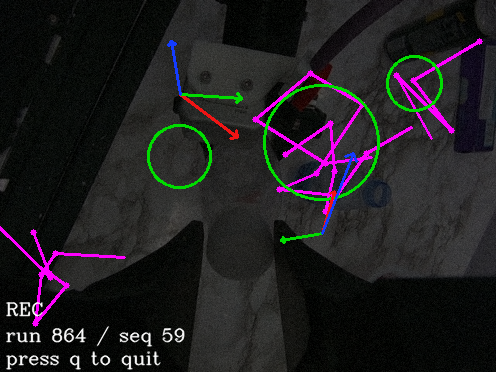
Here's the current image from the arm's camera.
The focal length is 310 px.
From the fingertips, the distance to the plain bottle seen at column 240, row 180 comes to 5.1 centimeters.
